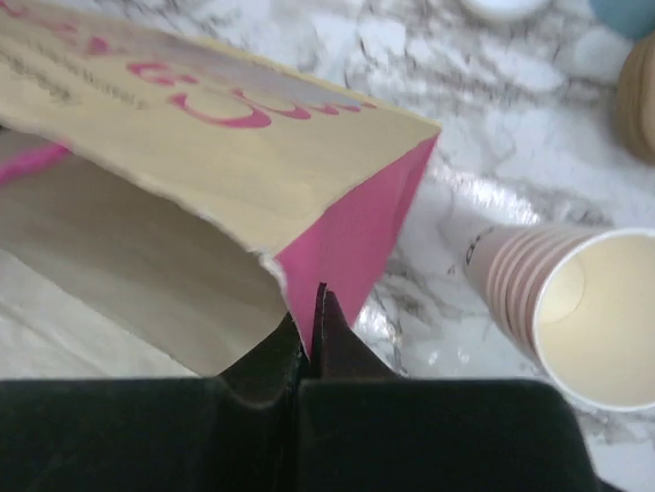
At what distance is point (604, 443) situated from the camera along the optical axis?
422 millimetres

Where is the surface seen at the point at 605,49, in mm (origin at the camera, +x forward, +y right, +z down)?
(375, 239, -168)

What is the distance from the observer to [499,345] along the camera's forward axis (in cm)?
41.3

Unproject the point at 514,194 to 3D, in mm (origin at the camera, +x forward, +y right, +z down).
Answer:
(395, 166, -46)

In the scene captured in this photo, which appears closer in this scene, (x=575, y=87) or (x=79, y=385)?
(x=79, y=385)

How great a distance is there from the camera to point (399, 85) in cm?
38.6

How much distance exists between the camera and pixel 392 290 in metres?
0.41

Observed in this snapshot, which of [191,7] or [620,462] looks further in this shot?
[620,462]

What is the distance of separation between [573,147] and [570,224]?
6.8 cm

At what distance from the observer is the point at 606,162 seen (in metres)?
0.39

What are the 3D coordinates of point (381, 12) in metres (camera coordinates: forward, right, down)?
(0.379, 0.046, -0.200)

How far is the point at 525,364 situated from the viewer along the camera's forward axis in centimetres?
41.5

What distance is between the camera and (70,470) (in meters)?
0.03

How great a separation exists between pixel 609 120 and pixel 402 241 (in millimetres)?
209

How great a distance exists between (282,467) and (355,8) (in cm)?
39.6

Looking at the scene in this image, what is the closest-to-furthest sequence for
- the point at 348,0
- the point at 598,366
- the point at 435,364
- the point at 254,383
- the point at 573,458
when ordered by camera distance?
the point at 573,458 < the point at 254,383 < the point at 598,366 < the point at 348,0 < the point at 435,364

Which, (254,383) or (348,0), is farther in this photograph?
(348,0)

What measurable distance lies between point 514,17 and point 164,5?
0.965 ft

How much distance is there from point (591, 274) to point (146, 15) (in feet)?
1.34

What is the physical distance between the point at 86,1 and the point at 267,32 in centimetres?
16.0

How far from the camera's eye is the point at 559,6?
372mm

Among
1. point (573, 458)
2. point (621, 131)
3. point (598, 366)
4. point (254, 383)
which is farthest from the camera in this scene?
point (621, 131)

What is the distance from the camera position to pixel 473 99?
38.5 centimetres
